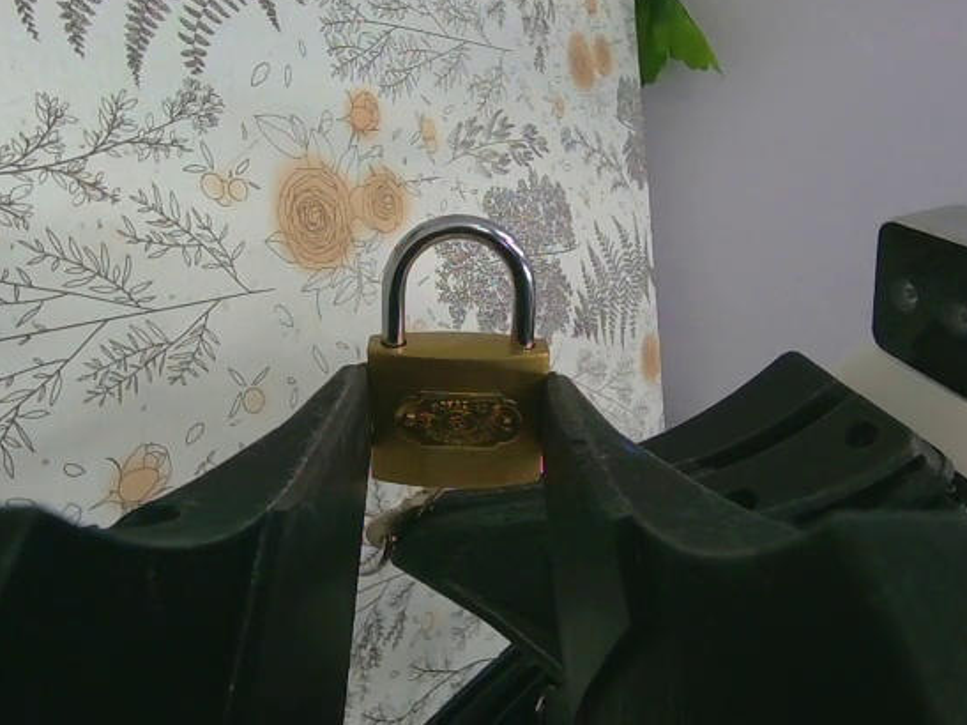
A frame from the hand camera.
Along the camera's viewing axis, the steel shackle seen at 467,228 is 13cm out.
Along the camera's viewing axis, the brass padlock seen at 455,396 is 14cm out.
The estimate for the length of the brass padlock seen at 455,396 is 5cm.
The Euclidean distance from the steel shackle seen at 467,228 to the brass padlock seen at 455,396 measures 3cm.
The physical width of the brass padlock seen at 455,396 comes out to 4cm.
